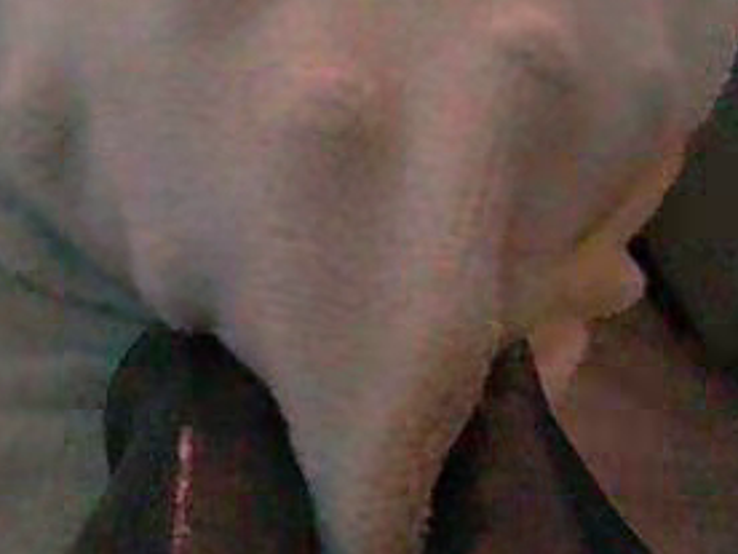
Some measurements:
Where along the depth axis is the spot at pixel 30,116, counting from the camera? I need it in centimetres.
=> approx. 8.2 cm
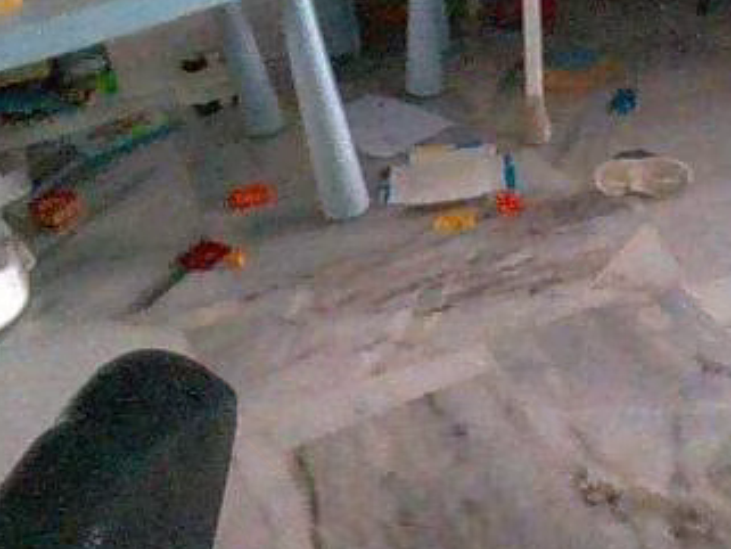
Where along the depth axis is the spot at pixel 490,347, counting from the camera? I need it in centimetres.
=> approx. 124.2 cm
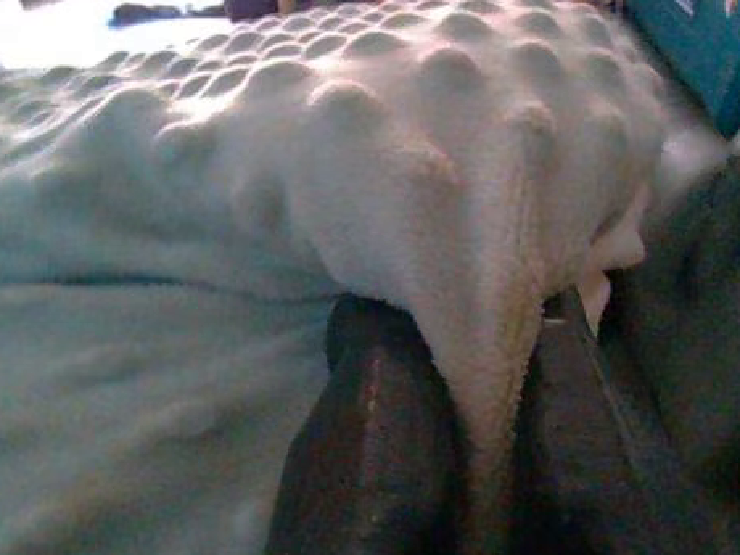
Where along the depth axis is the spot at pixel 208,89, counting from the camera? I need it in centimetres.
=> approx. 12.1 cm
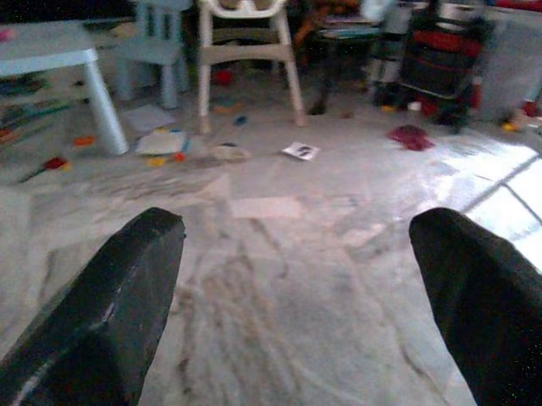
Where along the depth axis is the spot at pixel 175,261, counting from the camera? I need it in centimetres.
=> approx. 9.4 cm
